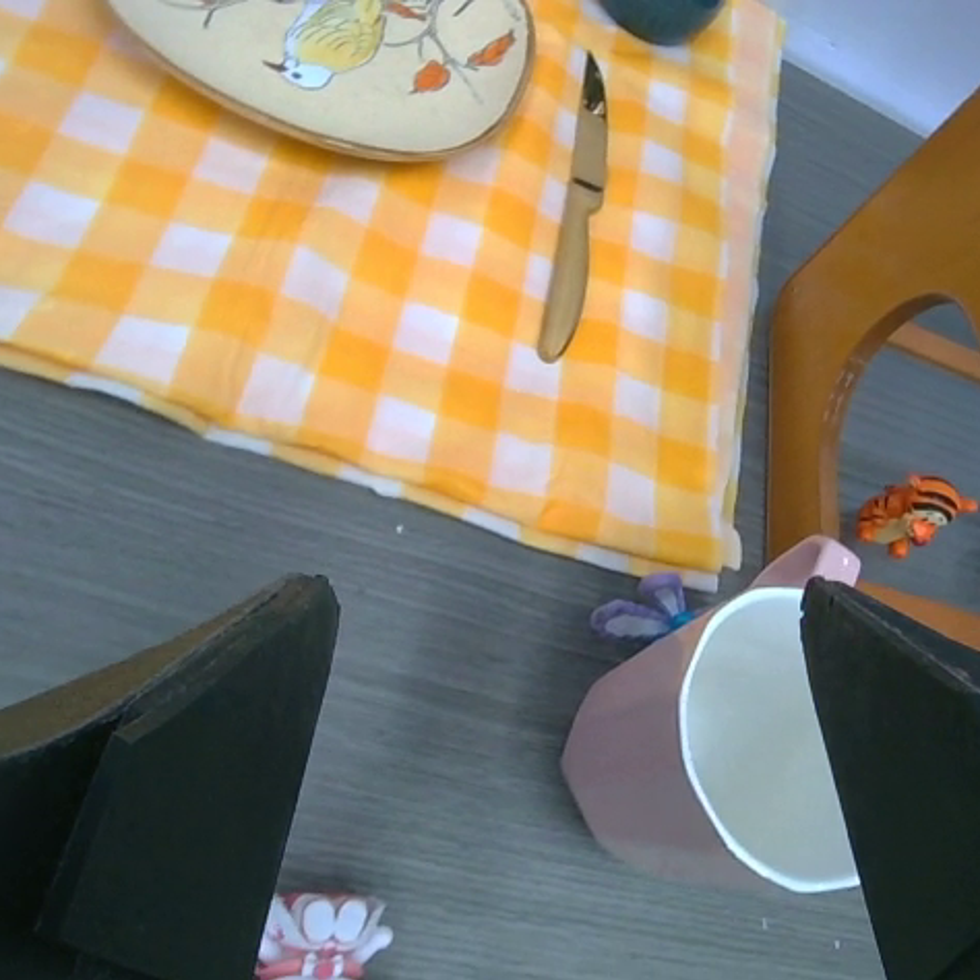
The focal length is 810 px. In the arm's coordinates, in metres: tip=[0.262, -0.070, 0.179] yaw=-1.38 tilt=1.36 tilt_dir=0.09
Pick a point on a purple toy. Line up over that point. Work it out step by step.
Purple toy: pixel (646, 610)
Where the gripper would land: (387, 743)
Offset right in the image ≈ 0.090 m
Offset up in the image ≈ 0.052 m
Image right, in the arm's axes = (cos(yaw), sin(yaw)) = (cos(-1.38), sin(-1.38)) = (0.190, -0.982)
Image up, in the arm's axes = (-sin(yaw), cos(yaw)) = (0.982, 0.190)
Move = offset right × image right + offset up × image up = 0.090 × (0.190, -0.982) + 0.052 × (0.982, 0.190) = (0.068, -0.079) m
Target = tip + move = (0.262, -0.070) + (0.068, -0.079) = (0.330, -0.149) m
Length of the move = √(0.068² + (-0.079)²) = 0.104 m
Lined up already (within 0.02 m)? 0.104 ≥ 0.02, so no
